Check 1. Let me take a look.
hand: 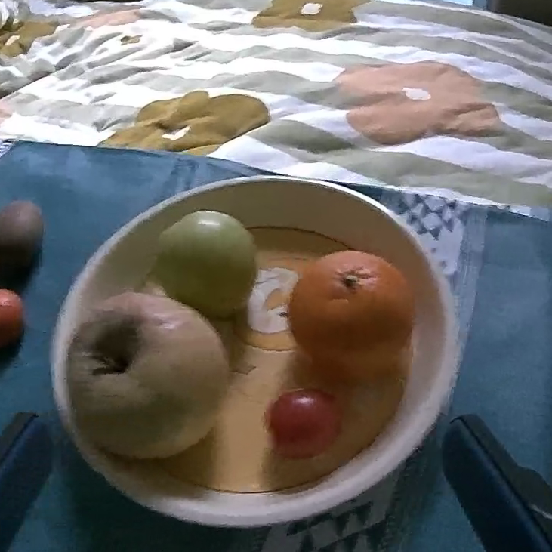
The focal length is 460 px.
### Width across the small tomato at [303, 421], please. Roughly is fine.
Probably around 3 cm.

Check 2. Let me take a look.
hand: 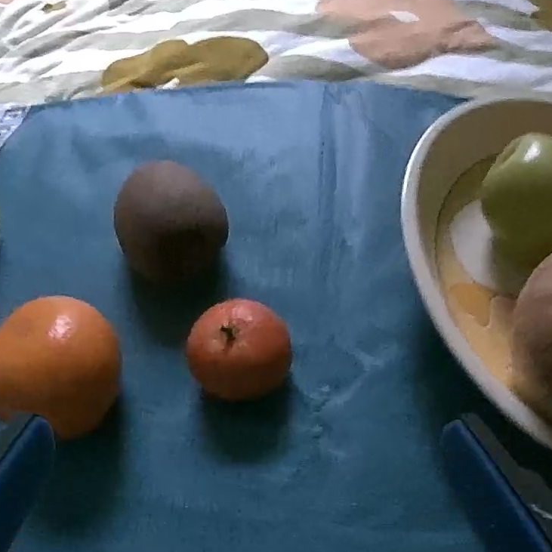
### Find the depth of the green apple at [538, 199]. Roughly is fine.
That's 16 cm.

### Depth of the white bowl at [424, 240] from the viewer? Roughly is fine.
About 18 cm from the camera.

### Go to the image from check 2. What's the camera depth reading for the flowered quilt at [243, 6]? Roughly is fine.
I'd estimate 69 cm.

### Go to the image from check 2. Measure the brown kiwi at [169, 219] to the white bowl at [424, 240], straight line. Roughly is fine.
The distance is about 10 cm.

